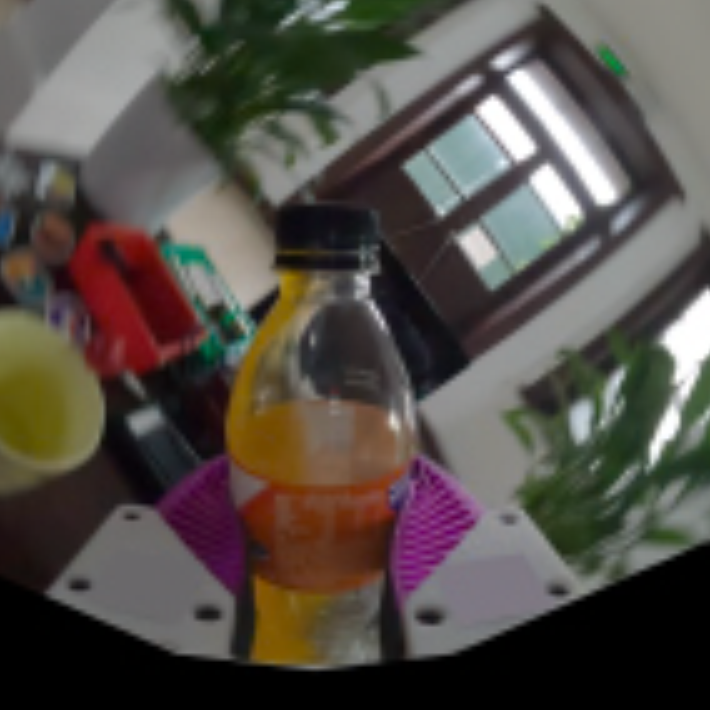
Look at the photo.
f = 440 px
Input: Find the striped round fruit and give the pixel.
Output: There isn't a striped round fruit in this view.
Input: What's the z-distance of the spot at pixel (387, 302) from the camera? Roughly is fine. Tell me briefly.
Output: It's 0.9 m away.
